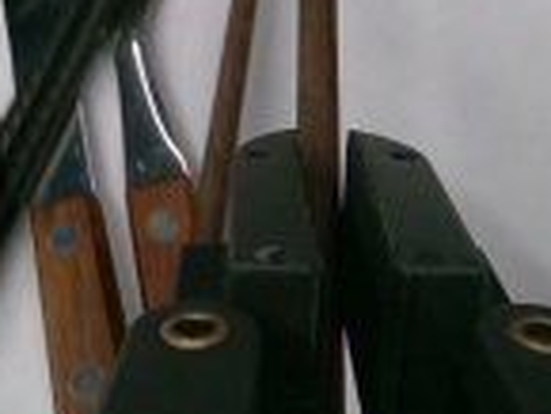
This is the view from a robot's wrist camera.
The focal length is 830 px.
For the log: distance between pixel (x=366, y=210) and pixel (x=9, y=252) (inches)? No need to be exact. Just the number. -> 4
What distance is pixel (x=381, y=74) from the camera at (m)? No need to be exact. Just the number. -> 0.17
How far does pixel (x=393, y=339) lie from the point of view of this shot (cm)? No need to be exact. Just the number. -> 7
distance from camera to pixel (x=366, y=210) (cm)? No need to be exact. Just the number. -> 9
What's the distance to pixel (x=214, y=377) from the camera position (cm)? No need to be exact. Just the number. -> 6
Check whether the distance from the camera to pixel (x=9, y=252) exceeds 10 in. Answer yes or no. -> no
